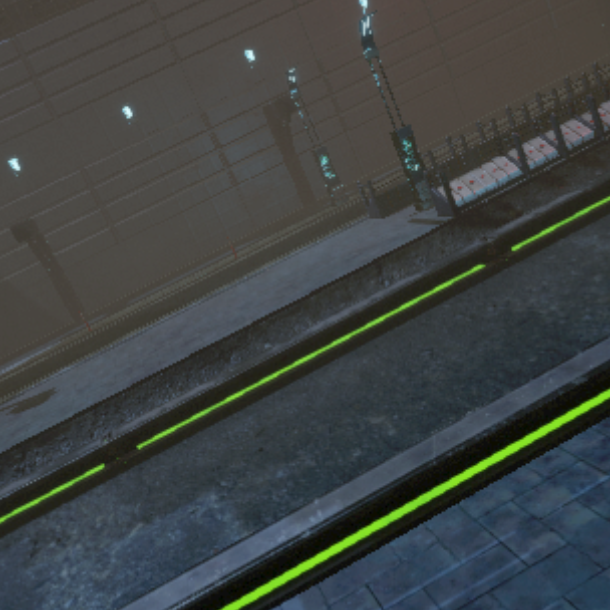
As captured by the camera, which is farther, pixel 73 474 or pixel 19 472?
pixel 19 472

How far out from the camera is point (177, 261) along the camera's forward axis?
98.4 ft

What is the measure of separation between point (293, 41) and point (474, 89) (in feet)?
31.3

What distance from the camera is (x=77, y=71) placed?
89.3 feet

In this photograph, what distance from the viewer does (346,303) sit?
1648 centimetres

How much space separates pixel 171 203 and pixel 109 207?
2.82 m

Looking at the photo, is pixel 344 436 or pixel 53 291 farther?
pixel 53 291

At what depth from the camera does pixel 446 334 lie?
13587mm

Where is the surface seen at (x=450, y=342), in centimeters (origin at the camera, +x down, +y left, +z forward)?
(75, -284, 1315)

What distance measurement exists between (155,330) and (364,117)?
16770mm

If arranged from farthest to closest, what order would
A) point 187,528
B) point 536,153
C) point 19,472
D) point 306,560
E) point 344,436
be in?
point 536,153, point 19,472, point 344,436, point 187,528, point 306,560

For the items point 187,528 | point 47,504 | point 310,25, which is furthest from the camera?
point 310,25

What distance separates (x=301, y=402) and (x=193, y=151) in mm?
18994

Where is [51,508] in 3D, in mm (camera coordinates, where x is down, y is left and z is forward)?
(4435, 5555, 13420)

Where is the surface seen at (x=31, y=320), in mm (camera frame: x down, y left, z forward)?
(701, 12650, 28407)

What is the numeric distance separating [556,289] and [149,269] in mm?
20479

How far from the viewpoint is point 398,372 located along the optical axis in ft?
42.1

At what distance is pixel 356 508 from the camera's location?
803 centimetres

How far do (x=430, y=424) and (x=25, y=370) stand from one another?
17.6m

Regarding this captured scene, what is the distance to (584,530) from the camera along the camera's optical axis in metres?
5.83

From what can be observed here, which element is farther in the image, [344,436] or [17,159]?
[17,159]

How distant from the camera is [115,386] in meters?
16.1

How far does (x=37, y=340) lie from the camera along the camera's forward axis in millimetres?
28280
